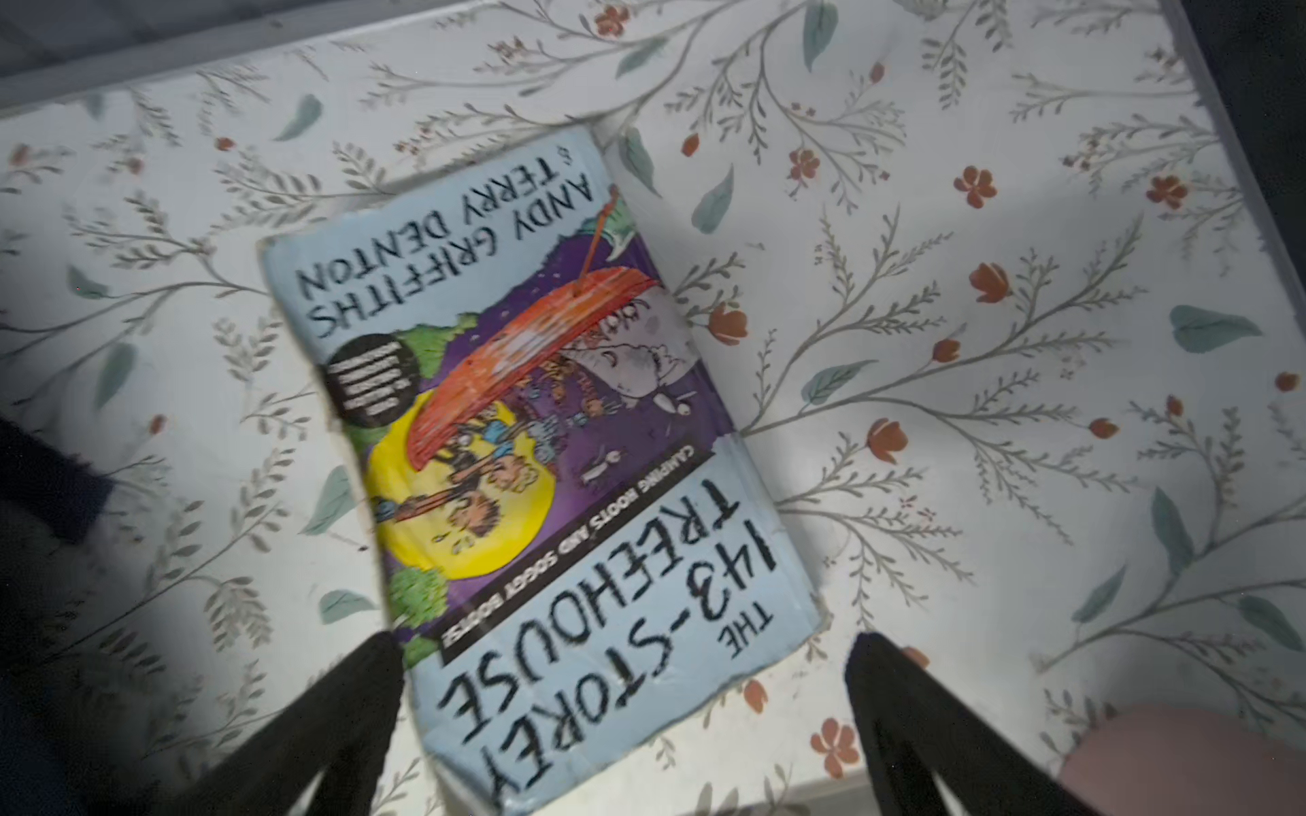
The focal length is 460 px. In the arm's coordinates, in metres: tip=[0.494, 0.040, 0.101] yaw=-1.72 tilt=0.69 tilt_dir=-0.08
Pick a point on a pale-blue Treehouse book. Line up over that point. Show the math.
Pale-blue Treehouse book: at (551, 437)
Spot straight below the gripper: (638, 601)
Offset right in the image ≈ -0.030 m
Offset up in the image ≈ 0.051 m
Image right, in the arm's axes = (cos(yaw), sin(yaw)) = (cos(-1.72), sin(-1.72)) = (-0.149, -0.989)
Image up, in the arm's axes = (-sin(yaw), cos(yaw)) = (0.989, -0.149)
Move = offset right × image right + offset up × image up = -0.030 × (-0.149, -0.989) + 0.051 × (0.989, -0.149) = (0.055, 0.022) m
Goal = tip + move = (0.494, 0.040) + (0.055, 0.022) = (0.549, 0.062) m
Distance to move = √(0.055² + 0.022²) = 0.059 m
Already lined up (within 0.02 m)? 0.059 ≥ 0.02, so no
